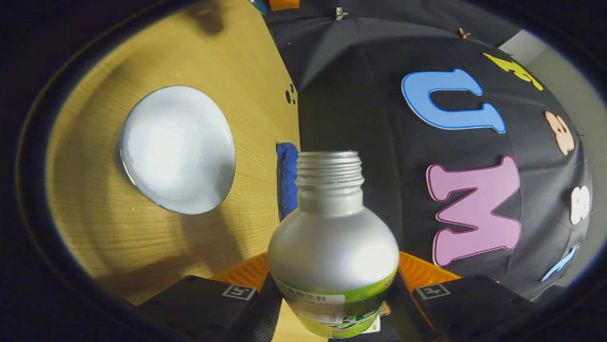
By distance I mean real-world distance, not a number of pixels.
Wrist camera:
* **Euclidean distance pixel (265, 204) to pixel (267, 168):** 0.063 meters
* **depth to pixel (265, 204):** 0.263 meters
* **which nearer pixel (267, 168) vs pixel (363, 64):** pixel (267, 168)
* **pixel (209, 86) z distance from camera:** 0.156 meters
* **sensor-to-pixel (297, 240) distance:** 0.080 meters
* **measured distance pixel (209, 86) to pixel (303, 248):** 0.199 meters
